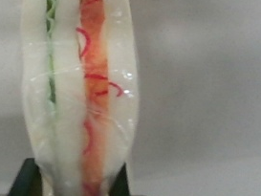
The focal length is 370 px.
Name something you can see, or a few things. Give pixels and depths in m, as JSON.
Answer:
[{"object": "sandwich", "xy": [78, 102], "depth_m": 0.131}]

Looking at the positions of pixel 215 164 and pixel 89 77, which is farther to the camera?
pixel 215 164

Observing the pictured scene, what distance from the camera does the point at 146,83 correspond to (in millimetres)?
227

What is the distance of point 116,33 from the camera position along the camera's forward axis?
0.138 meters

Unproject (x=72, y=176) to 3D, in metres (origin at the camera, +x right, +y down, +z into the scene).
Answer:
(-0.021, 0.028, 0.135)

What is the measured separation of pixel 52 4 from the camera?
0.470 ft

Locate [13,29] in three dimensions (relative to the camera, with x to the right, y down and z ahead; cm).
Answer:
(-6.7, -3.9, 20.4)

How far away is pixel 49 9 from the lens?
0.466 ft

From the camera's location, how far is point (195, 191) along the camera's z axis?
264 mm

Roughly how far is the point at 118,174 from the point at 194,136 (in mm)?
111

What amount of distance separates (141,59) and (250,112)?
7.9 cm

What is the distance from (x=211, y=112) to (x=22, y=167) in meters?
0.133

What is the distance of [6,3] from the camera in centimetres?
19.8

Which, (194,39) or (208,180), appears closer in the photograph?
(194,39)

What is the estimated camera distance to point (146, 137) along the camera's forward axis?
0.243 m

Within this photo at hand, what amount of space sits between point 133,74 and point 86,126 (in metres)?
0.026

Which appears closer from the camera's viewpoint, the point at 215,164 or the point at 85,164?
the point at 85,164

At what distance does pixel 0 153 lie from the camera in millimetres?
237
